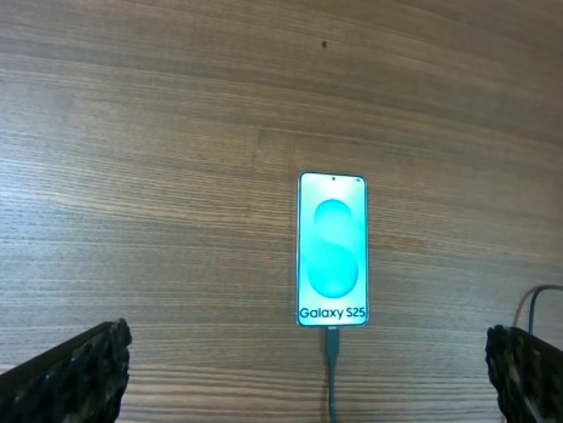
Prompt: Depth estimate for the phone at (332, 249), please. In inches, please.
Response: 14.9 in

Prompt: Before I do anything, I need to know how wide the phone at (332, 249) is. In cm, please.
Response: 7.0 cm

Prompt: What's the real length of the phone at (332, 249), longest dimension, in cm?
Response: 14.4 cm

